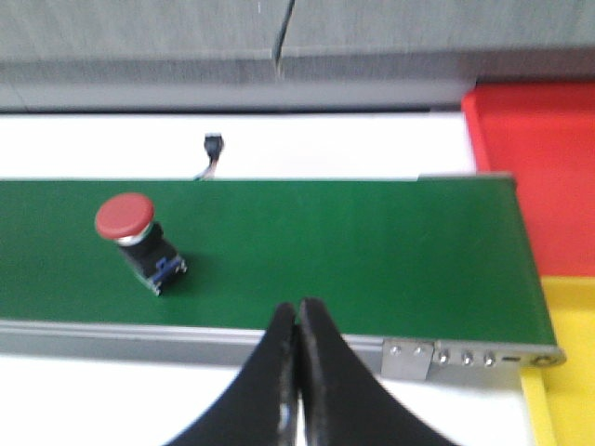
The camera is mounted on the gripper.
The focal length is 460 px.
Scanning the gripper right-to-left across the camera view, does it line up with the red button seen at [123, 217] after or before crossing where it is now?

after

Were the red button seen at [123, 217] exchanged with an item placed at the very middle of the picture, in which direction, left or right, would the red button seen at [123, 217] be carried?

right

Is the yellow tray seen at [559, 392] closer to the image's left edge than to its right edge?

no

